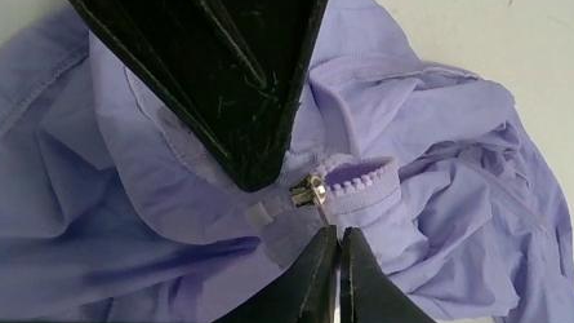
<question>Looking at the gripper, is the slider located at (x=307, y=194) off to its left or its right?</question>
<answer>Should be left.</answer>
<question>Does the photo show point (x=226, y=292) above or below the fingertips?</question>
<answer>Point (x=226, y=292) appears below the fingertips in the photo.</answer>
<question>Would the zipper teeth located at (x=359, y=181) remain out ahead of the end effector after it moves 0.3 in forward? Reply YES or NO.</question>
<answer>YES</answer>
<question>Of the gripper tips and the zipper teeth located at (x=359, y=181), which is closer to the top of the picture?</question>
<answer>The zipper teeth located at (x=359, y=181) is closer to the top edge than the gripper tips.</answer>
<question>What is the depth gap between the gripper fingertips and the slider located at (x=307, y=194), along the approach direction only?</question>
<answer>15 mm in the pointing direction.</answer>
